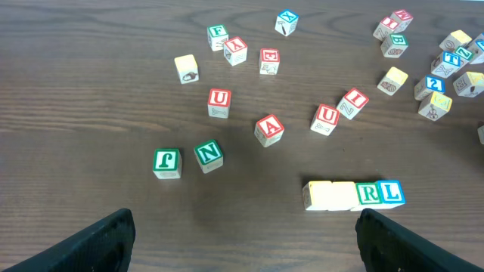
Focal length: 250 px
remaining stroke from fingertips to the green-lettered cube @ column 167, row 161 (inches): 7.4
the green-lettered cube @ column 167, row 161 lateral position vs fingertips (inches): 3.7 left
